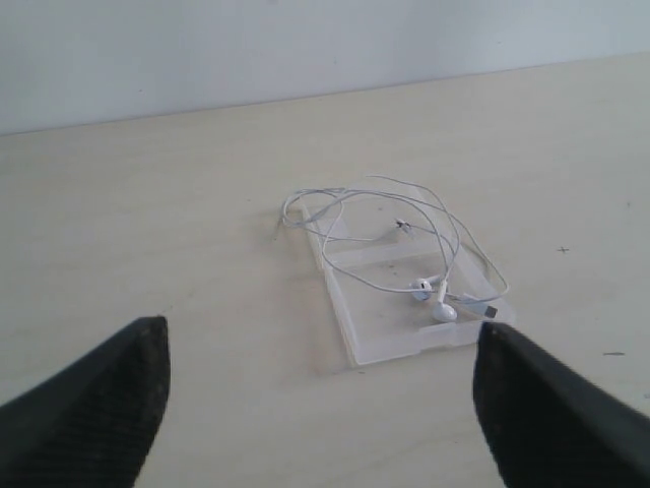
Estimate, in the real 3D scene, the distance from the case at pixel (381,329) to the point at (104,204). (Unit: millimeters) Tell me briefly.
Straight line: 294 mm.
Compare the point at (164,294) with the point at (566,86): which one is closer to the camera? Answer in a sentence.
The point at (164,294) is closer.
What's the camera's distance to the point at (525,59)? (Unit: millimeters) Tell me briefly.
About 739 mm from the camera.
